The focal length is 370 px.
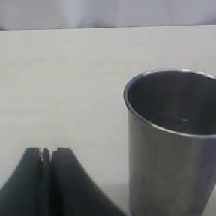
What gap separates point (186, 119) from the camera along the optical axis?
331 mm

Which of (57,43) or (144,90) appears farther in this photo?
(57,43)

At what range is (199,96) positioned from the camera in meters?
0.318

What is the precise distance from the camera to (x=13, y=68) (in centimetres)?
54.2

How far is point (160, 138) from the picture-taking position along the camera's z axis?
25.6cm

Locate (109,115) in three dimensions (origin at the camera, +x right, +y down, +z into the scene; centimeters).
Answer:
(0.1, 1.0, 45.9)

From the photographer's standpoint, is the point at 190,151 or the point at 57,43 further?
the point at 57,43

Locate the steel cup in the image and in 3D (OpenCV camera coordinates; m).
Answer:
[184,148], at (0.050, 0.026, 0.255)

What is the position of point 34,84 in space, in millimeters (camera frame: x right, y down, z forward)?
(-102, -33, 508)

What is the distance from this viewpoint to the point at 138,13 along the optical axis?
68.2cm

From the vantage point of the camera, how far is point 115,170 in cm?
38.6

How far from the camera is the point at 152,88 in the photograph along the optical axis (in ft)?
1.031

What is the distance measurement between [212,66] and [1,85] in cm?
31.0

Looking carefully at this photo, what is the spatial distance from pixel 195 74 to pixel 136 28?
1.261ft

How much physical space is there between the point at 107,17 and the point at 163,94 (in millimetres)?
391

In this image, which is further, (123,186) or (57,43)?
(57,43)

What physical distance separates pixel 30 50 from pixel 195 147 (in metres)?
0.402

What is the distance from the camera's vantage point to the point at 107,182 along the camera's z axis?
1.222 feet
